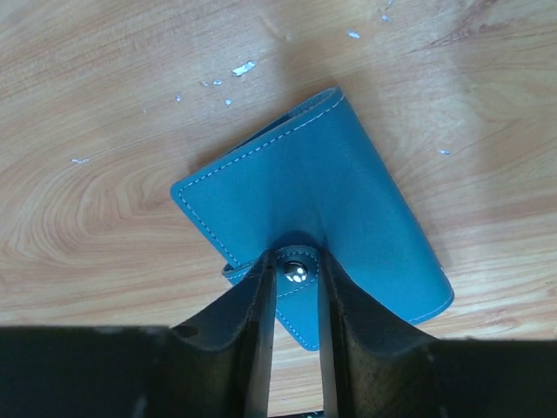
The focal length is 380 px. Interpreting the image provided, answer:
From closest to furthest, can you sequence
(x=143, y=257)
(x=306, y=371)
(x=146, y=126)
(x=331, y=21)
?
(x=331, y=21)
(x=146, y=126)
(x=143, y=257)
(x=306, y=371)

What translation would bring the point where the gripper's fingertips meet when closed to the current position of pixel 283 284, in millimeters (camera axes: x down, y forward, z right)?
(12, 6, -6)

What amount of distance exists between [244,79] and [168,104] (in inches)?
1.19

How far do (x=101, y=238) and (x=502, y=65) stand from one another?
177 mm

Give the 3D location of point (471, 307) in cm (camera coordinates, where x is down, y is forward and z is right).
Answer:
(4.9, 17.9, 9.5)

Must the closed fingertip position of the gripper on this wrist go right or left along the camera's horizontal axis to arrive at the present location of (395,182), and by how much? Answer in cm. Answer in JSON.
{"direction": "right", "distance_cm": 3.9}

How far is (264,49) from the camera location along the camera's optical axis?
12.6cm

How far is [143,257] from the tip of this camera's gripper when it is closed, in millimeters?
79

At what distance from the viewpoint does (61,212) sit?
6.80 inches

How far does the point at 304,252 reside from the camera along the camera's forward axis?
0.472 feet

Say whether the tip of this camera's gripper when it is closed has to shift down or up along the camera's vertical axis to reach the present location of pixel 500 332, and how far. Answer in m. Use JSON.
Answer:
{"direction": "down", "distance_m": 0.045}

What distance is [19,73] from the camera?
140 mm

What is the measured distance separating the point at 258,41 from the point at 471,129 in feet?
0.266

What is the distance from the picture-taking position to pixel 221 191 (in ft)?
0.452

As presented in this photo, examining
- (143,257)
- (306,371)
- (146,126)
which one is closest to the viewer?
(146,126)

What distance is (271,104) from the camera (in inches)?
5.35

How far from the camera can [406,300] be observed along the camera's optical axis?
15.3 centimetres

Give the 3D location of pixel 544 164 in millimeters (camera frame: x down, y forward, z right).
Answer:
(-17, 136, 101)

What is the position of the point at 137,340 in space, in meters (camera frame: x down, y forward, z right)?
(0.011, 0.033, -0.012)

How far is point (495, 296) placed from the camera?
6.81 inches

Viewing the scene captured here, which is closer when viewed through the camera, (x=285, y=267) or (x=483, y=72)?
(x=483, y=72)

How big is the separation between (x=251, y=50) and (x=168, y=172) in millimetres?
60

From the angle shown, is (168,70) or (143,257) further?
(143,257)

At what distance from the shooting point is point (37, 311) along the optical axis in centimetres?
21.2

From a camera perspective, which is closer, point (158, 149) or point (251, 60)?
point (251, 60)

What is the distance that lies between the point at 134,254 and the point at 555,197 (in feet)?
0.606
